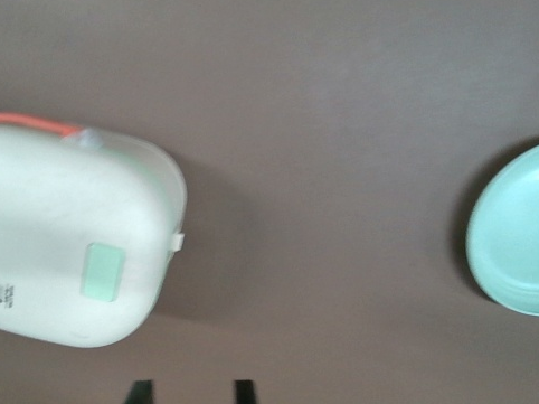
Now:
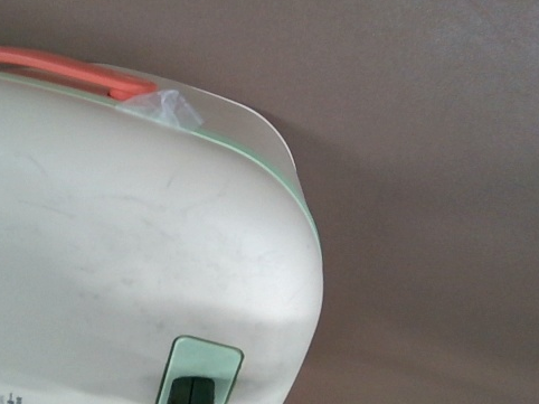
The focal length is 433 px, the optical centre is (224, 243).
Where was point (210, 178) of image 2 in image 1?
[101, 166]
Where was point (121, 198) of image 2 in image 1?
[61, 175]
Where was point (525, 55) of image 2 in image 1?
[311, 111]
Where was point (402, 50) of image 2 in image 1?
[241, 110]
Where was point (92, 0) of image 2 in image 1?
[57, 86]
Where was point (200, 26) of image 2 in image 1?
[122, 99]
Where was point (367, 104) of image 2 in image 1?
[225, 142]
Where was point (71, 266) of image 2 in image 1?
[39, 209]
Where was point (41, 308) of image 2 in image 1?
[25, 231]
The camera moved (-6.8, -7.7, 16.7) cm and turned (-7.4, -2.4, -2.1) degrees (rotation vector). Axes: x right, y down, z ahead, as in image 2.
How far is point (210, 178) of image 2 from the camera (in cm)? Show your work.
In image 1: (101, 166)
Lens distortion: small
Corrected for the turn = (101, 166) rotated by (7.4, 2.4, 2.1) degrees = (121, 104)
Parallax in x = 121 − 210 = -89 px
Pixels from centre = 121 − 224 = -103 px
Depth = (focal length × move right − pixels from centre × move ahead) ÷ parallax = (433 × (-6.8) − (-103) × 16.7) ÷ (-89) = (-2944.4 − (-1720.1)) ÷ (-89) = -1224.3 ÷ (-89) = 13.8 cm
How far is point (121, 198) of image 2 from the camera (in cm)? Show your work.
In image 1: (61, 175)
Lens distortion: small
Corrected for the turn = (61, 175) rotated by (7.4, 2.4, 2.1) degrees = (81, 112)
Parallax in y = 112 − 198 = -86 px
Pixels from centre = 112 − 243 = -131 px
Depth = (focal length × move down − pixels from centre × move ahead) ÷ parallax = (433 × (-7.7) − (-131) × 16.7) ÷ (-86) = (-3334.1 − (-2187.7)) ÷ (-86) = -1146.4 ÷ (-86) = 13.3 cm
